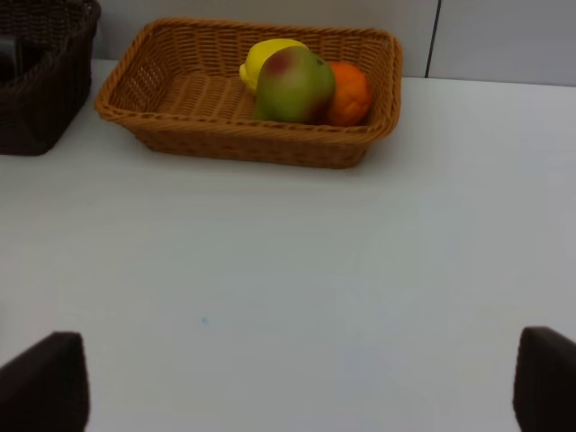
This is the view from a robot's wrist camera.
Say the depth of the orange.
Around 22.2 inches
Say the depth of the dark basket at (x=45, y=91).
Around 22.0 inches
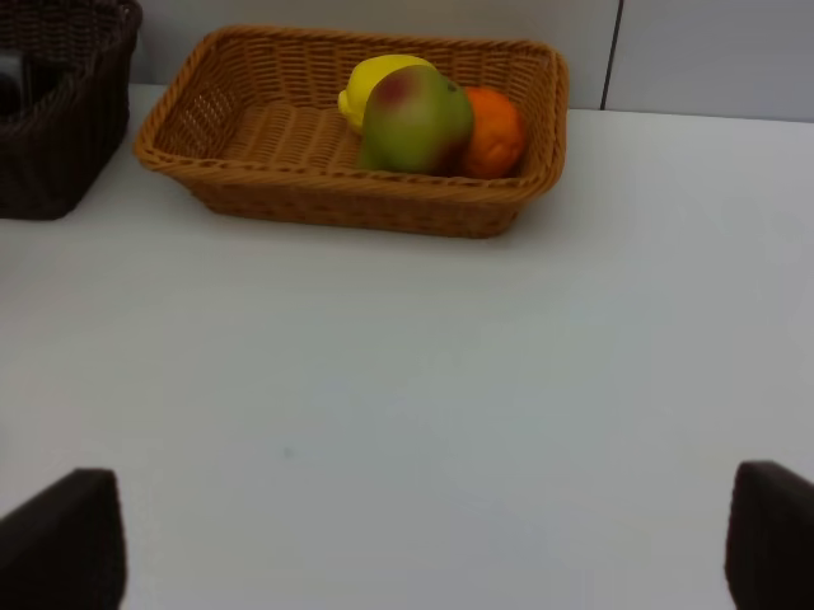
Say the depth of the light basket.
Around 21.8 inches
